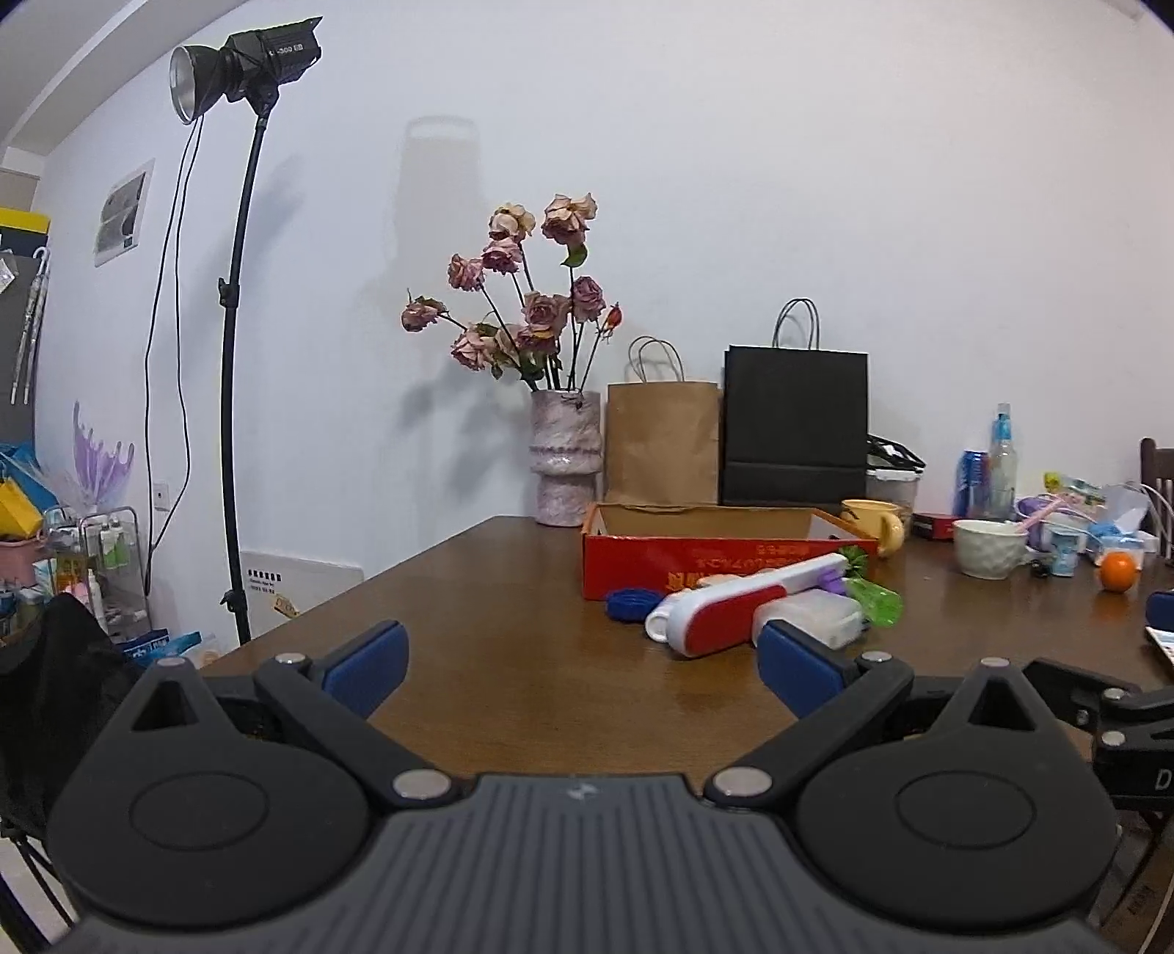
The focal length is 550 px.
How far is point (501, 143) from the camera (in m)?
1.02
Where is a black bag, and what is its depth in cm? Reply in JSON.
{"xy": [792, 409], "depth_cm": 87.5}
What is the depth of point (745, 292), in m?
0.97
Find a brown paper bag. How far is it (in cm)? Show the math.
Location: (658, 425)
Edge pixels: (606, 419), (718, 422)
Span in pixels = √((718 - 606)² + (422 - 419)²) = 112 px
True span ≈ 20.8 cm
Depth = focal length × true span / span in pixels = 550 × 20.8 / 112 = 102.1 cm
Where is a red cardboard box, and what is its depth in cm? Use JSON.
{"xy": [654, 548], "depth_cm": 55.7}
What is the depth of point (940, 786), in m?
0.05
